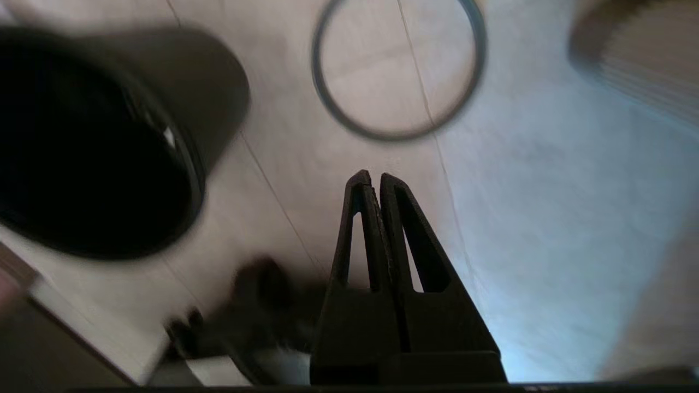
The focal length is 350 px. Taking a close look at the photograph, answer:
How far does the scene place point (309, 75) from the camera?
0.552m

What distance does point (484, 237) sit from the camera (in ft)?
2.274

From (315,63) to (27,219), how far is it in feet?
1.357

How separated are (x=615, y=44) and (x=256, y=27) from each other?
1.523ft

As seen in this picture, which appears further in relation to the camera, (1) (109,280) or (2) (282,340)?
(1) (109,280)

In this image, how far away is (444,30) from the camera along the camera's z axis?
1.661 ft

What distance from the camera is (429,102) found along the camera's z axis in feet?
1.845

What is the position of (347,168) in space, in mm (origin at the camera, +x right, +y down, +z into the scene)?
(-4, -54, 630)

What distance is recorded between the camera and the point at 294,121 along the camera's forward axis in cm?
59.5

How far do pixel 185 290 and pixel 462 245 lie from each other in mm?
626

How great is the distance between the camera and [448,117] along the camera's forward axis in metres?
0.571

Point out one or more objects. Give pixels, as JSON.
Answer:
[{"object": "hoop", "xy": [393, 135]}]

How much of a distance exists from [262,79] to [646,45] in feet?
1.607

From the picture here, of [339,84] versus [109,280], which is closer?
[339,84]

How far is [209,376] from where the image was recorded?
538mm

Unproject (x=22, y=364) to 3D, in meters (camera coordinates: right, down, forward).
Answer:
(-0.711, 0.359, 0.764)

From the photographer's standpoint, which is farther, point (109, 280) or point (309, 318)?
point (109, 280)

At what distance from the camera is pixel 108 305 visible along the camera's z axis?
2.735 ft
